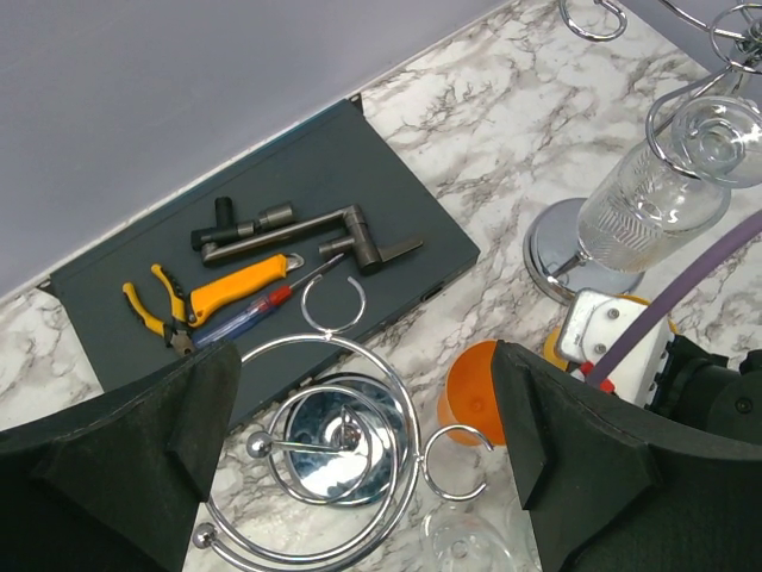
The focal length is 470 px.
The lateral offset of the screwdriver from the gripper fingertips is 128 millimeters to the left.
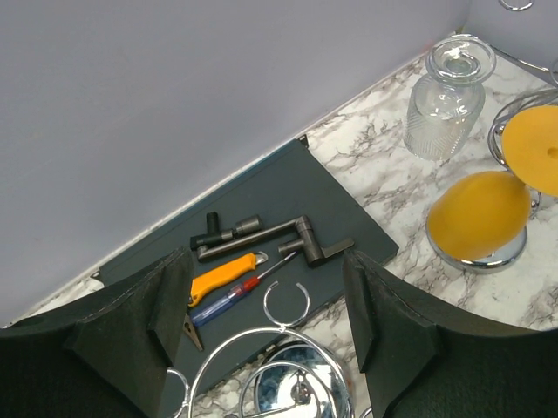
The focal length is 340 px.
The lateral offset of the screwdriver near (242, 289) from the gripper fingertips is 53 millimeters to the left.
